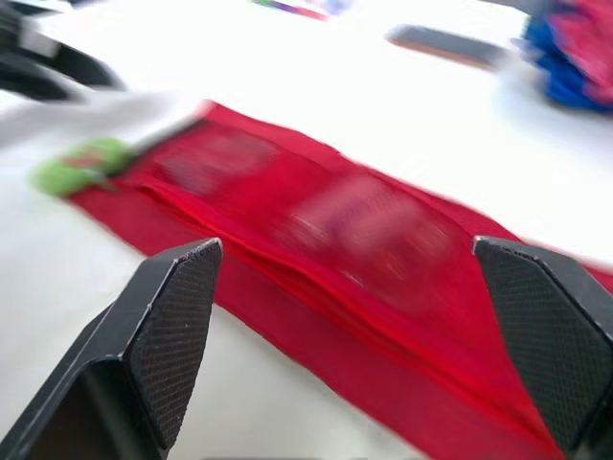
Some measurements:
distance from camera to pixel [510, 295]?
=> 8.4 centimeters from the camera.
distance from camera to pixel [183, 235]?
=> 27.7 centimeters from the camera.
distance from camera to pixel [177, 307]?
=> 7.2 centimeters from the camera.
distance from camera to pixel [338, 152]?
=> 33.7 centimeters from the camera.
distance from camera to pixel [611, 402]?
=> 5.7 centimeters from the camera.
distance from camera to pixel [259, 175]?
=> 31.5 centimeters from the camera.
